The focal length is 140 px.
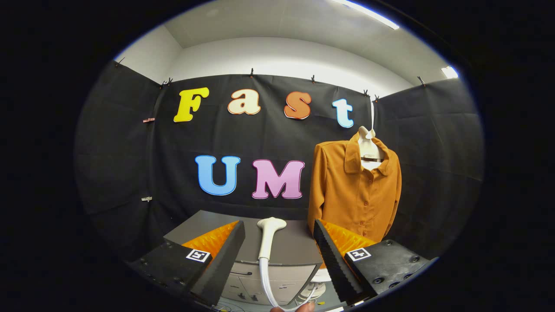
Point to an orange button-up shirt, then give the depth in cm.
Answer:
(355, 190), 45.2 cm

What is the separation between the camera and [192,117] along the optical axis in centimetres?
81.8

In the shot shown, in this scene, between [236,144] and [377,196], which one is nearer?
[377,196]

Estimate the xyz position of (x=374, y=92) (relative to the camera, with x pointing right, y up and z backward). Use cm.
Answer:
(101.0, 85.7, -108.6)

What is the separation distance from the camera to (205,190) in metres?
0.877

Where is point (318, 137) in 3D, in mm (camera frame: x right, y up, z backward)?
(282, 208, -1001)

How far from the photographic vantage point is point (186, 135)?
0.820 meters

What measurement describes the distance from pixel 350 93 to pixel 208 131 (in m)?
1.247

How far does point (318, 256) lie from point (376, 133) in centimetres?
121.1

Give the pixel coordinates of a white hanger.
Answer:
(368, 149)

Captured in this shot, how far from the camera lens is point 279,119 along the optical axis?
37.70 inches

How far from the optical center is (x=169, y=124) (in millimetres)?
773

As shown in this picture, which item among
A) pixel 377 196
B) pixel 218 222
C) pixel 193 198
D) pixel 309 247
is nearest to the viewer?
pixel 309 247

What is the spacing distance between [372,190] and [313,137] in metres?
0.645

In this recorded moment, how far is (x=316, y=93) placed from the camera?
0.990 metres

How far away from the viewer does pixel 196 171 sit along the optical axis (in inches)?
33.74

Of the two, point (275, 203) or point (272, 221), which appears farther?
point (275, 203)

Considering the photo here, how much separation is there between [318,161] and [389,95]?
45.40 inches

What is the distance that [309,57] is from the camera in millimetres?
981
